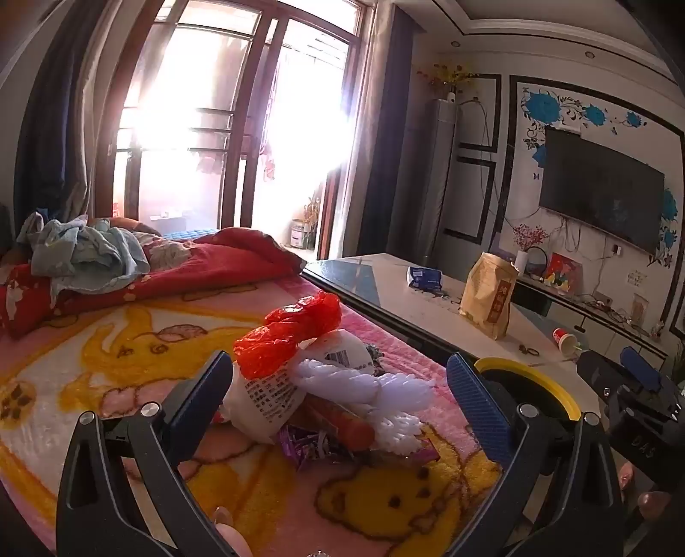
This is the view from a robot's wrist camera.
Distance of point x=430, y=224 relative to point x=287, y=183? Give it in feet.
5
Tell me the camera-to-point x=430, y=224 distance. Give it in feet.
7
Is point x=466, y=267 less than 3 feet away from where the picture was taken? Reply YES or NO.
NO.
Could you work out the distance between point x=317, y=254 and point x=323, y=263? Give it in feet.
3
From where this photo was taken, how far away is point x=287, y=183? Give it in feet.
8
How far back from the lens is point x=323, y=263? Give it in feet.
4
